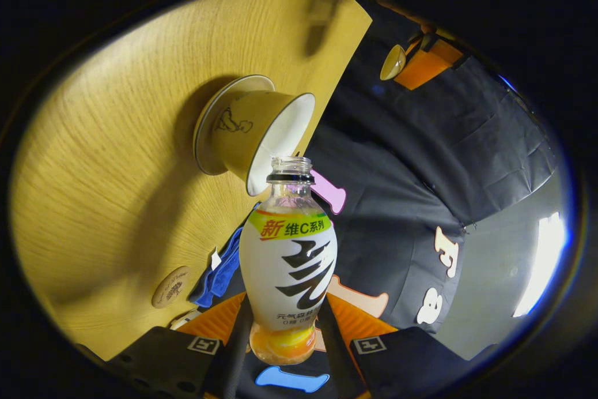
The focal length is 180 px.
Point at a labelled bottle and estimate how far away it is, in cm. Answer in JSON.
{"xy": [288, 235], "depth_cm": 7.9}
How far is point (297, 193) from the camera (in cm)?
9.7
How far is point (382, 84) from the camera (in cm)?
59.9
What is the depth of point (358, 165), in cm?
77.4
